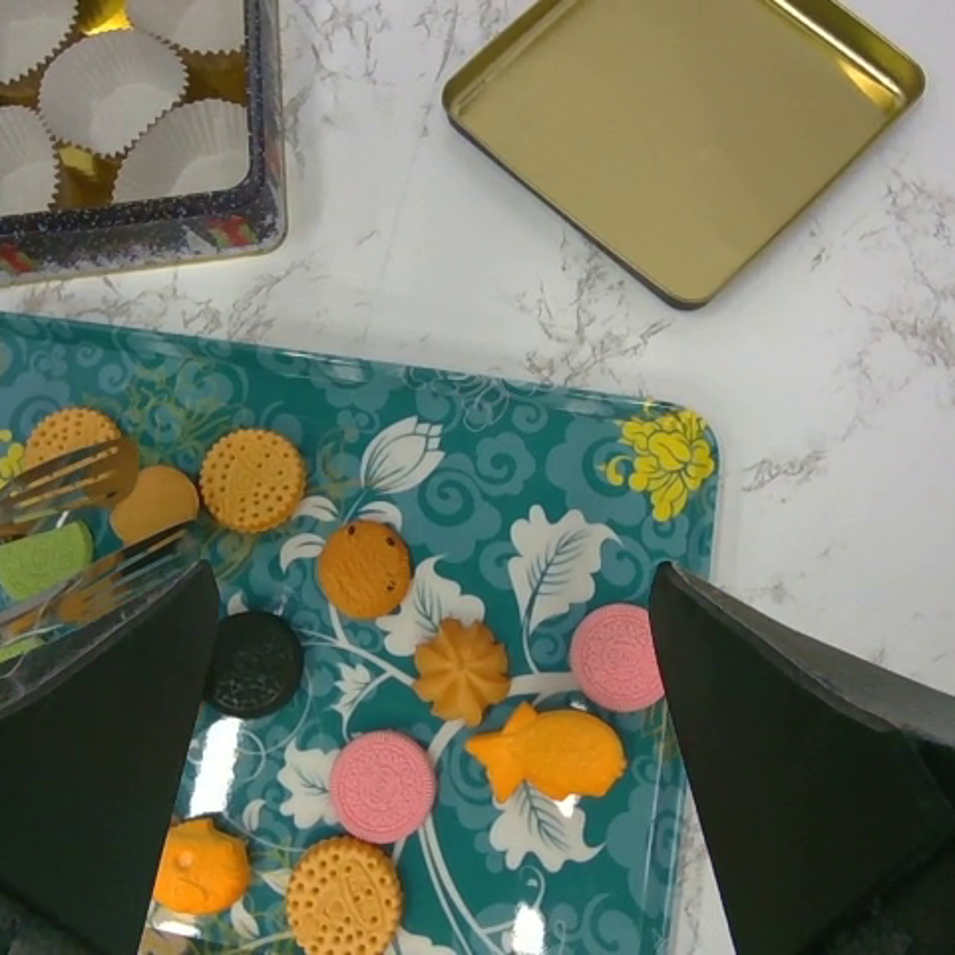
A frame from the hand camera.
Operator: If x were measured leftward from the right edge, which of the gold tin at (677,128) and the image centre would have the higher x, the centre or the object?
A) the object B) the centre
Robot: B
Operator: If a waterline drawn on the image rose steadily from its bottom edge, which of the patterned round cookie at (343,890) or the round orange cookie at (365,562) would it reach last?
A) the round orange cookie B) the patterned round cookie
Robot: A
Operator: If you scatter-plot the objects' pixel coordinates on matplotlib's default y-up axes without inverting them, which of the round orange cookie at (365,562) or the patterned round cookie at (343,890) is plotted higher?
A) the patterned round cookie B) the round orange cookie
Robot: A
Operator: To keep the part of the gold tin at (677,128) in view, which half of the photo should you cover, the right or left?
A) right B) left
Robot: B
